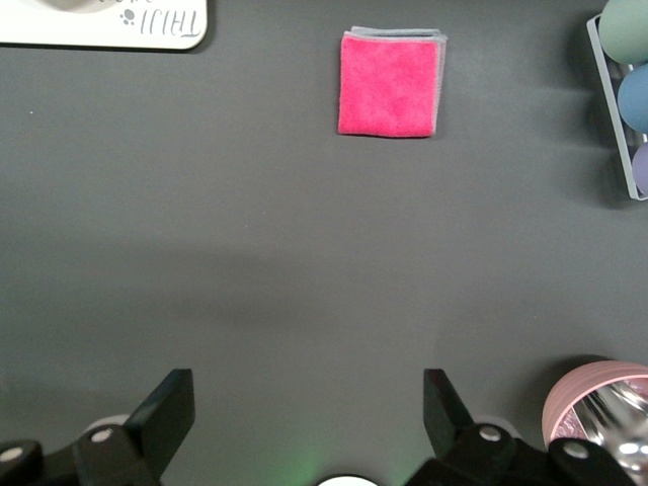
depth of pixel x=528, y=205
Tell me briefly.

Seen from the camera, pixel x=528, y=205 lies at a depth of 50.3 cm.

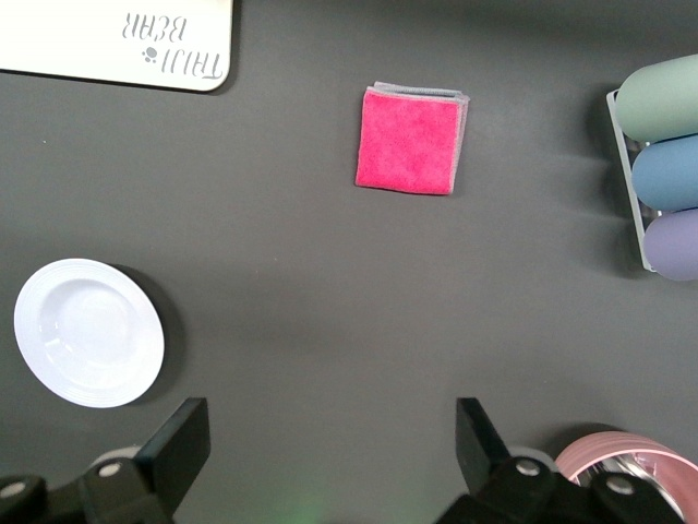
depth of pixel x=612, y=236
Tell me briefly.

Seen from the camera, pixel x=612, y=236 lies at a depth of 52.1 cm.

